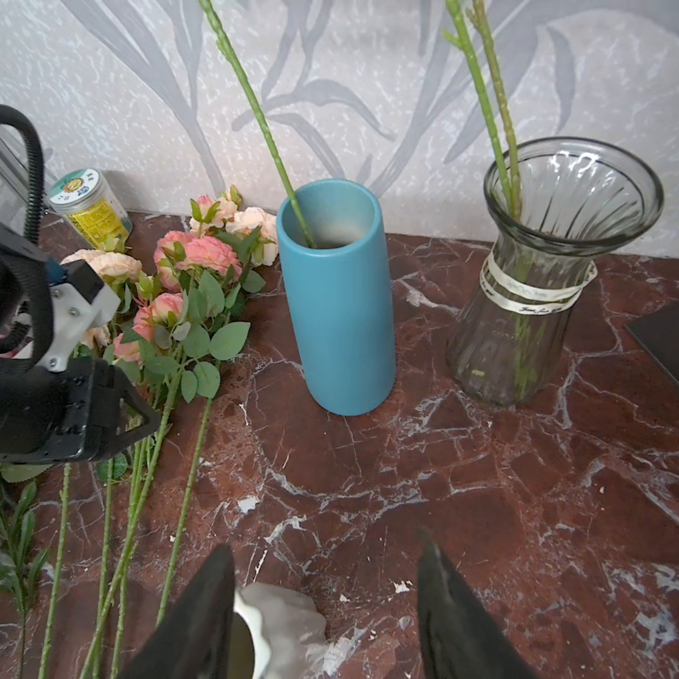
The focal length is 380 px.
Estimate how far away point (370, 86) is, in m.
0.427
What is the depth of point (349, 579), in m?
0.335
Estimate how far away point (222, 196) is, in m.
0.592
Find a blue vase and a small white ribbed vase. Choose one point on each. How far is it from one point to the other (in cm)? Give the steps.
Blue vase: pixel (339, 293), depth ≈ 25.8 cm
Small white ribbed vase: pixel (279, 618), depth ≈ 19.6 cm
Gap across the image ≈ 16.6 cm
Depth gap = 25.8 - 19.6 = 6.2 cm
Straight-line distance = √(gap across the image² + depth gap²) = √(16.6² + 6.2²) = 17.7 cm
